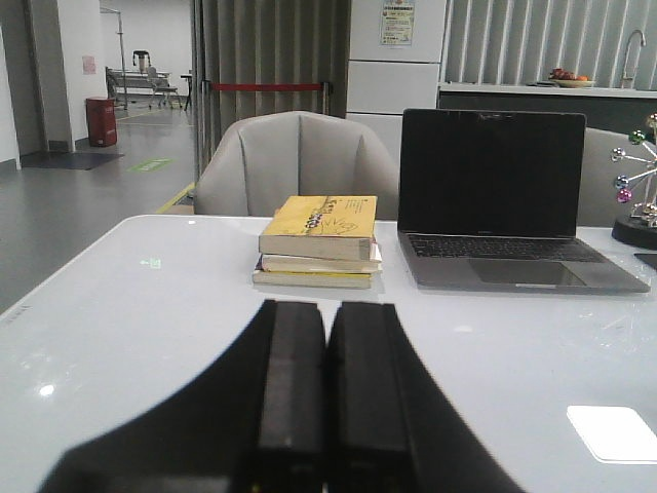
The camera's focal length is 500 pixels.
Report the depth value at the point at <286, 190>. The distance between the camera and the point at <286, 190> comes out to 1206 mm.
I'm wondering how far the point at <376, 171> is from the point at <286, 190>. From the point at <286, 190> to the point at <376, 171> it is 225 mm.
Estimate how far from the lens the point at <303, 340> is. The point at <303, 340> lies at roughly 101 mm from the camera.
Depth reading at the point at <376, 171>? The z-distance from the camera to the point at <376, 171> is 1127 mm.
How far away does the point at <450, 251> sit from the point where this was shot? The z-distance from the camera to the point at <450, 251> is 765 mm.
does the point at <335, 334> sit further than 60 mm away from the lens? Yep
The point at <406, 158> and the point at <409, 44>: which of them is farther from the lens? Checking the point at <406, 158> against the point at <409, 44>, the farther from the camera turns out to be the point at <409, 44>.
